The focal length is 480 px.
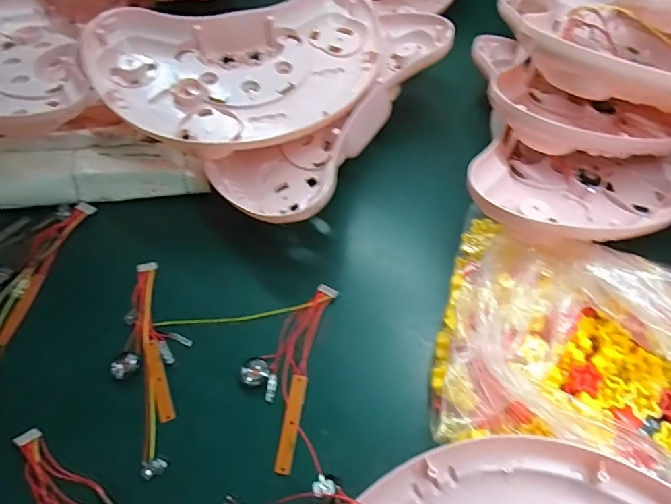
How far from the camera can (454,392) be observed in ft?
1.253

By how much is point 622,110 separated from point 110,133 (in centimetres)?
57.3

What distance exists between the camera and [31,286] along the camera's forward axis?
1.753ft

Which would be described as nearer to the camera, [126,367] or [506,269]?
[506,269]

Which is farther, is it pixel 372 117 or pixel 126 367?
pixel 372 117

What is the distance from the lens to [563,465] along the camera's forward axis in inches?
13.12

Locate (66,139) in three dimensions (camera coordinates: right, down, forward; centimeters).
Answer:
(-31.2, -13.1, 57.5)

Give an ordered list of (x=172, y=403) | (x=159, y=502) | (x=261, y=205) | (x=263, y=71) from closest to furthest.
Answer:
(x=159, y=502) < (x=172, y=403) < (x=261, y=205) < (x=263, y=71)

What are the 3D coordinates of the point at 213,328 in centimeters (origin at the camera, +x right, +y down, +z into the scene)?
(-12.1, 7.5, 48.5)

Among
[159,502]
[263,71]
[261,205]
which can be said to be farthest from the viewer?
[263,71]

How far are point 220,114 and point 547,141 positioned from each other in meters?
0.346

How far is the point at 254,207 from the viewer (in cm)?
51.8

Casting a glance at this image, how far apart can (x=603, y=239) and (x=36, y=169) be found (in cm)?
62.5

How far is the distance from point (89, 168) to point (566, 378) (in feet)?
1.817

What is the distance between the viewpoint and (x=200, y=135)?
54.6 cm

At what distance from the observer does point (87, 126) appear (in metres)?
0.571

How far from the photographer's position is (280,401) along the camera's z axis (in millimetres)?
434

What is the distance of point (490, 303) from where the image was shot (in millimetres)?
381

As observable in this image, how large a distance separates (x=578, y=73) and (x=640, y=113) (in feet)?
0.560

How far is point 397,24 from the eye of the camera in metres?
0.613

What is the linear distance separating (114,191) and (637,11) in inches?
23.14

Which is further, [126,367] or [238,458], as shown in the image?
[126,367]

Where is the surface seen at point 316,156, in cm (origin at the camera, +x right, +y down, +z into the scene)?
(-2.0, -10.6, 54.1)
